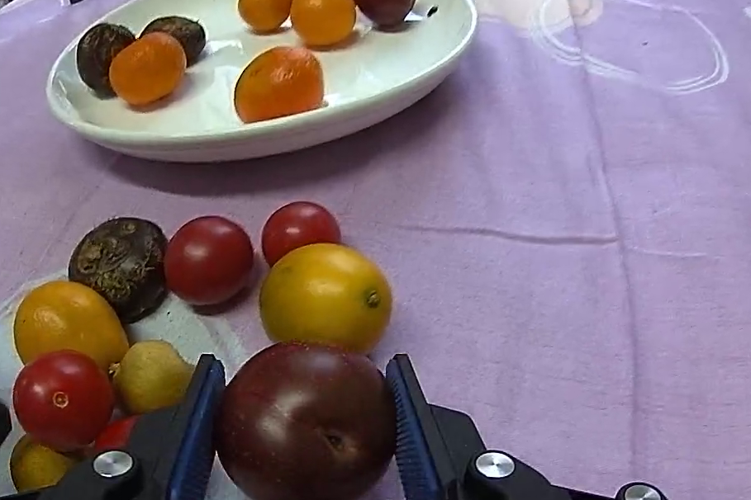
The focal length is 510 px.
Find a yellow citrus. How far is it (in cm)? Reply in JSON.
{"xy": [326, 297], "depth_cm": 14.1}
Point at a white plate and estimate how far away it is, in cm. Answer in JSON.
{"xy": [436, 66], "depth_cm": 20.6}
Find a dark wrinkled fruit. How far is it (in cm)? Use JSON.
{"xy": [120, 266], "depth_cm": 17.6}
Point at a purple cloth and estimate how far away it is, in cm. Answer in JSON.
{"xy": [634, 256], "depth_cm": 16.7}
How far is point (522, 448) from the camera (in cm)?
13.0
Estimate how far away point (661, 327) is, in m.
0.14
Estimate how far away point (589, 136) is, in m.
0.21
